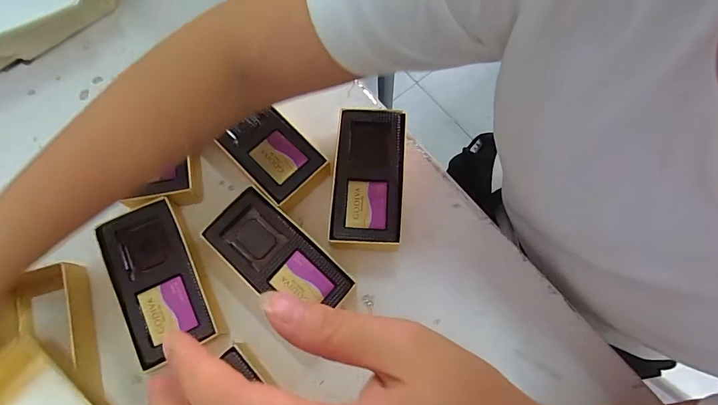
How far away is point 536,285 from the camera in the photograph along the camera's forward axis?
32.4cm

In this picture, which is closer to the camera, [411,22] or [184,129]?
[411,22]

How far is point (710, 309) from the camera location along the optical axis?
0.680 ft

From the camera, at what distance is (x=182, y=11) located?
0.400 metres

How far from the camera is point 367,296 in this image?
1.034ft

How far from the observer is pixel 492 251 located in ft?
1.081

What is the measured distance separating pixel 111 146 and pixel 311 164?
0.137 meters

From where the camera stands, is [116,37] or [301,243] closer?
[301,243]

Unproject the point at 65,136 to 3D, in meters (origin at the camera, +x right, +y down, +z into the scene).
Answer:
(-0.169, -0.038, 0.224)

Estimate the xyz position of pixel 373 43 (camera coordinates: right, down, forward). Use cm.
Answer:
(0.8, -8.5, 21.0)

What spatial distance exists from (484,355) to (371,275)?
0.108 meters

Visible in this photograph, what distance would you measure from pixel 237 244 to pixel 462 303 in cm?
18.5

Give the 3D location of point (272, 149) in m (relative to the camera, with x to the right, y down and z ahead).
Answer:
(-0.070, -0.043, 0.317)

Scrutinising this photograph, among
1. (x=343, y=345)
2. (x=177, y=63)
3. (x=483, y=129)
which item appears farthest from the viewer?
(x=483, y=129)

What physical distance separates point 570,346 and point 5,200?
39.8 cm

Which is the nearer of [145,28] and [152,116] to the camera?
[152,116]

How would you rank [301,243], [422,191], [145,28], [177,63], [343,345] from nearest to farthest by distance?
1. [343,345]
2. [177,63]
3. [301,243]
4. [422,191]
5. [145,28]

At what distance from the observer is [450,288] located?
322 millimetres

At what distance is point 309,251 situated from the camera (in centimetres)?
29.3

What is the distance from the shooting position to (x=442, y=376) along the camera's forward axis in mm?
127

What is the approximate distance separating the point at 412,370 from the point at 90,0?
1.376 ft

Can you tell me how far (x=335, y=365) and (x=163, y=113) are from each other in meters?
0.215

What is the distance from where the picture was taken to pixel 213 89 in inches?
9.20
